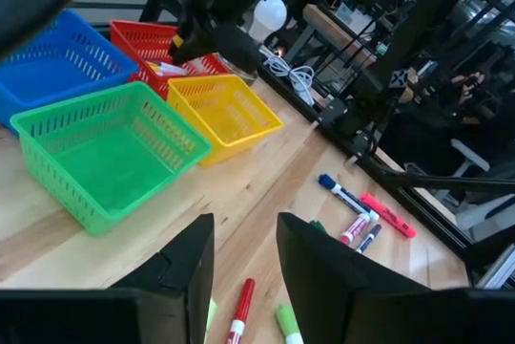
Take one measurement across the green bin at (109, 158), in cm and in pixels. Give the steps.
True span ≈ 14.9 cm
Edges: (43, 186), (160, 98)
Apparent span = sqrt((160 - 43)^2 + (186 - 98)^2) = 146 px
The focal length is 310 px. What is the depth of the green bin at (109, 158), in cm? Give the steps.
Distance from the camera = focal length * true span / apparent span = 310 * 14.9 / 146 = 31.6 cm
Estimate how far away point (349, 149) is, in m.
0.642
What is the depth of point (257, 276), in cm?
32.9
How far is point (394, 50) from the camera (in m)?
0.530
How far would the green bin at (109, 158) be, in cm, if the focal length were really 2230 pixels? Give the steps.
Distance from the camera = focal length * true span / apparent span = 2230 * 14.9 / 146 = 227.6 cm
